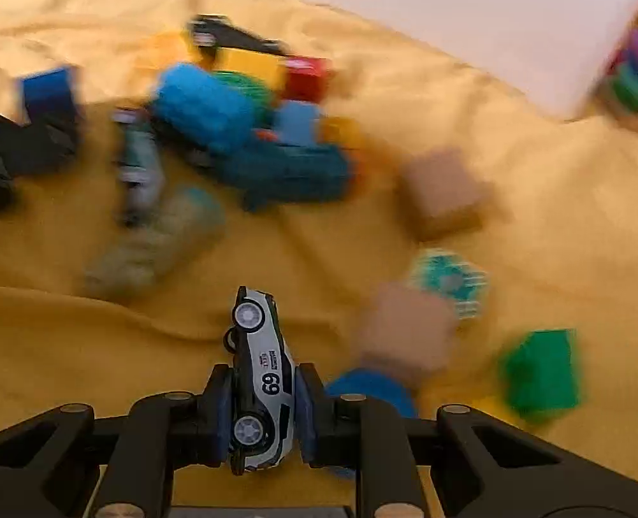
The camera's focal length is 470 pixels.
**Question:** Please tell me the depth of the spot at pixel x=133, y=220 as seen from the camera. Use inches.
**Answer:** 7.1in

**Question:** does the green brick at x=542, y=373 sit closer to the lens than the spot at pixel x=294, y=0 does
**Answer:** yes

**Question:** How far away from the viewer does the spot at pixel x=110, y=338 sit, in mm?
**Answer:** 157mm

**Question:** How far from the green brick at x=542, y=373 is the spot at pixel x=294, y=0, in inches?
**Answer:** 11.5in

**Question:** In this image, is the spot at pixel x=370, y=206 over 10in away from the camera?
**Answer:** no

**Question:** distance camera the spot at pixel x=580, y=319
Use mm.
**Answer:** 191mm

